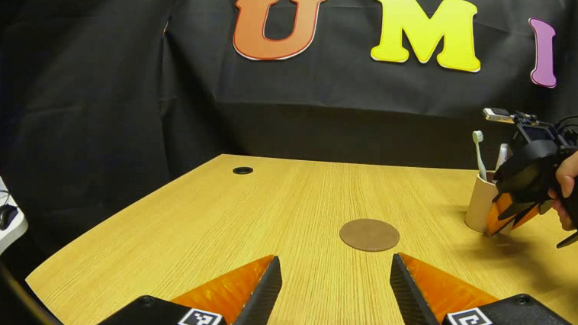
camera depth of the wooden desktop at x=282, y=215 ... 38.5 cm
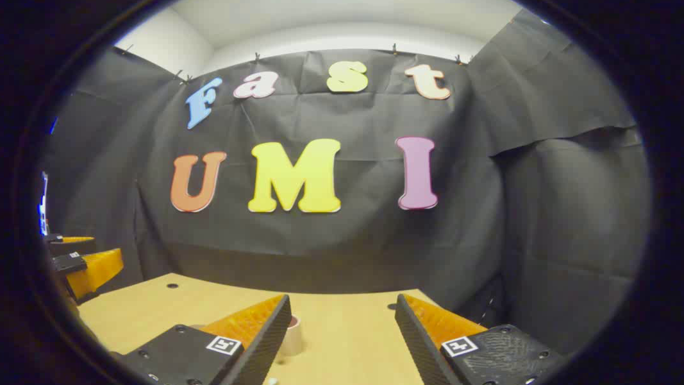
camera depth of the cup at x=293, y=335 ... 29.0 cm
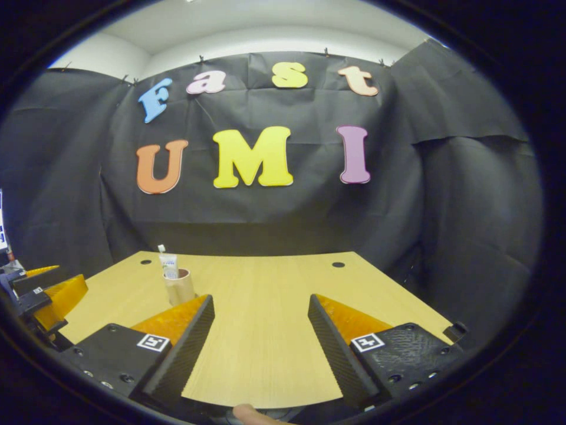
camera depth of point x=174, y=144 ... 73.9 cm
